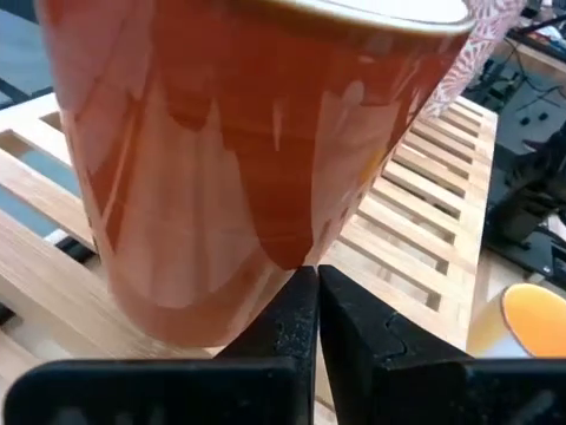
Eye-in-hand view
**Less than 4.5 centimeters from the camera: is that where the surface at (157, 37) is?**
Nope.

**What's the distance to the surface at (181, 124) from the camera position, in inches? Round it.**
Seen from the camera, the surface at (181, 124) lies at a depth of 3 inches.

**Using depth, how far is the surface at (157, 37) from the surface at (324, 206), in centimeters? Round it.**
The surface at (157, 37) and the surface at (324, 206) are 5 centimeters apart.

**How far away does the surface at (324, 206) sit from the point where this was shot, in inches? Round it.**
The camera sees the surface at (324, 206) at a depth of 4 inches.

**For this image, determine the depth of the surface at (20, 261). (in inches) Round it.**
The depth of the surface at (20, 261) is 6 inches.

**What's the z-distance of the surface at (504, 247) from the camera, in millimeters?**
From the viewpoint of this photo, the surface at (504, 247) is 507 millimeters away.

